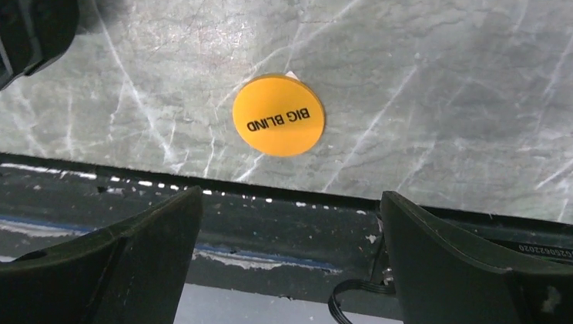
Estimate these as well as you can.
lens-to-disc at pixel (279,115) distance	17.1 cm
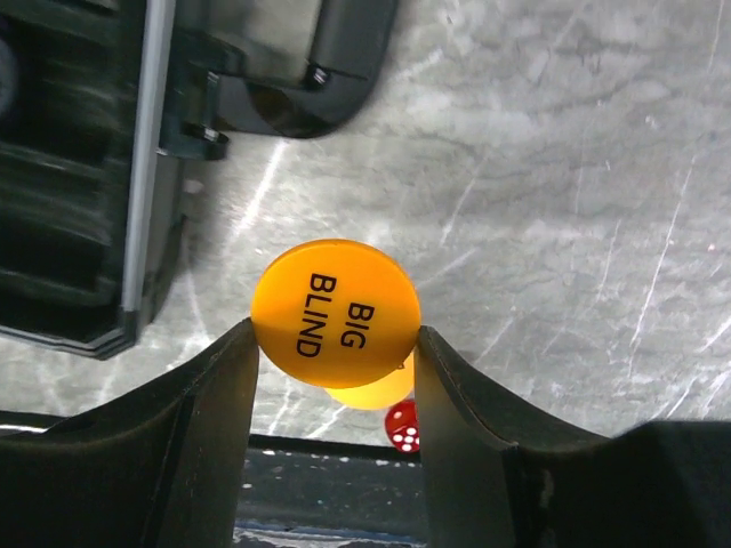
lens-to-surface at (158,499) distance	7.0 cm
